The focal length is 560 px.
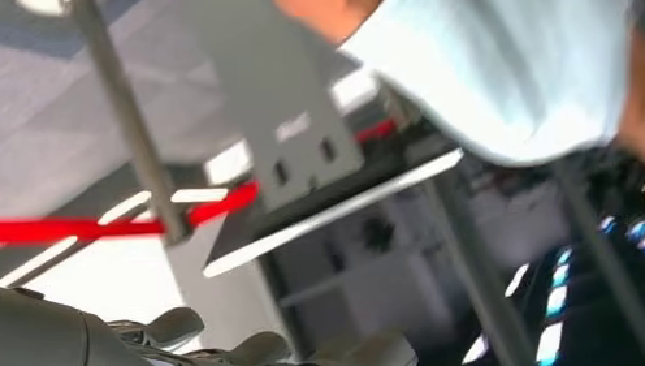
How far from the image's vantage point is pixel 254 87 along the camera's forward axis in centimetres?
110.3

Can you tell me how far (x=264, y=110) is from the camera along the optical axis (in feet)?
3.57

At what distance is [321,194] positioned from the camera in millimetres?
1016

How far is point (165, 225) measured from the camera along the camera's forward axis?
51.75 inches

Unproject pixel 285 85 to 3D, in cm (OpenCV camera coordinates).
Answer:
(-7.5, -18.7, 109.2)

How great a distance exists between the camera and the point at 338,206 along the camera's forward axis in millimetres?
969

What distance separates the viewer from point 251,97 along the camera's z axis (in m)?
1.10

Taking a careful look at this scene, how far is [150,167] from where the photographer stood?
4.503 ft

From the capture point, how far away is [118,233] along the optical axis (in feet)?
3.97

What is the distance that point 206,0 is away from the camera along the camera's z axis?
1.18 metres
